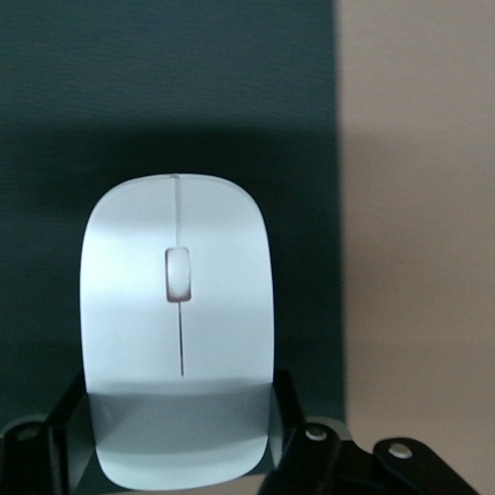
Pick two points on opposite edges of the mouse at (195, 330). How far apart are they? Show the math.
Physical size ≈ 5.5 cm
Endpoints: (81, 335), (273, 328)
Size in pixels = sqrt((273 - 81)^2 + (335 - 328)^2) = 192 px
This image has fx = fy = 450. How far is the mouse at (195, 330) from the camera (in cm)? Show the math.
Distance from the camera = focal length * physical size / size in pixels = 450 * 5.5 / 192 = 12.9 cm
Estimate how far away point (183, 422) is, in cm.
13.2
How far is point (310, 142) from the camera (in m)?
0.150
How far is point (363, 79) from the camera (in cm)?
14.5
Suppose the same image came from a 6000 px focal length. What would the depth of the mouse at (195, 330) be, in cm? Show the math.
Distance from the camera = focal length * physical size / size in pixels = 6000 * 5.5 / 192 = 171.9 cm
